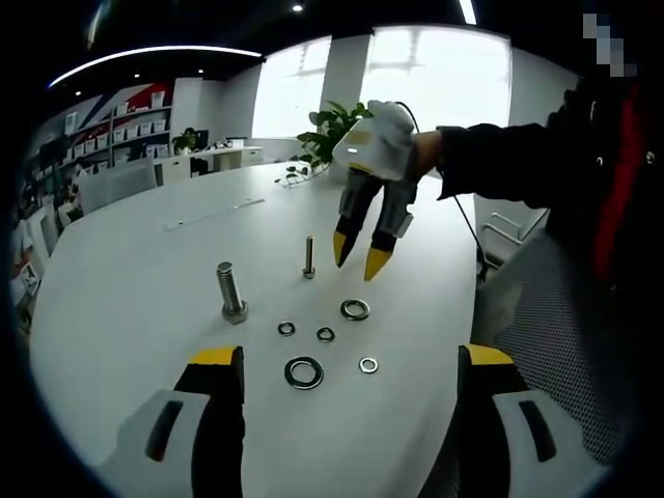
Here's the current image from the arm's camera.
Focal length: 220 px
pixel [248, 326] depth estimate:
21.3cm
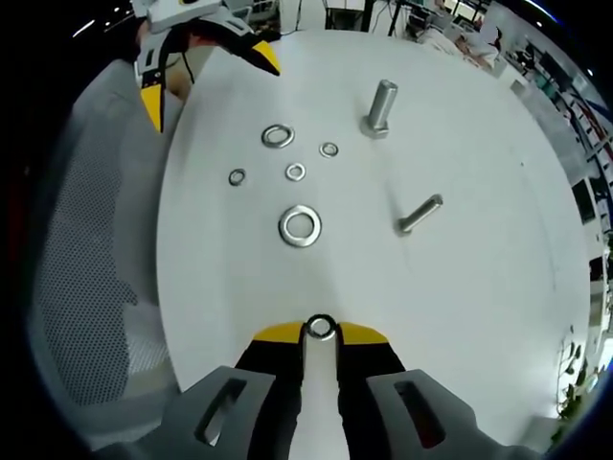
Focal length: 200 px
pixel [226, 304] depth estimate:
14.8cm
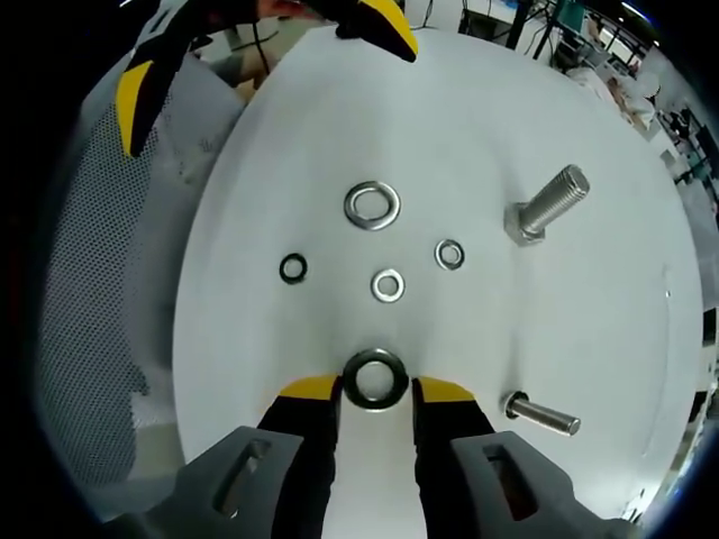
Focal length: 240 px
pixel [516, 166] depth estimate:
15.4cm
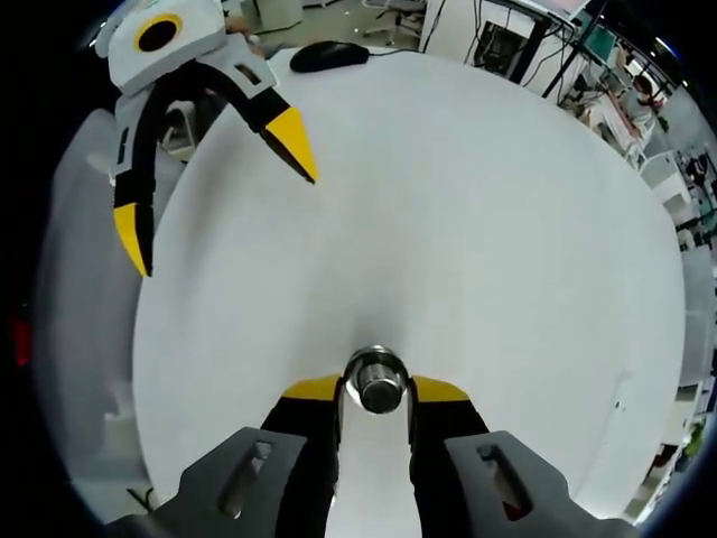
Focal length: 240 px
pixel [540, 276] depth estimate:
16.8cm
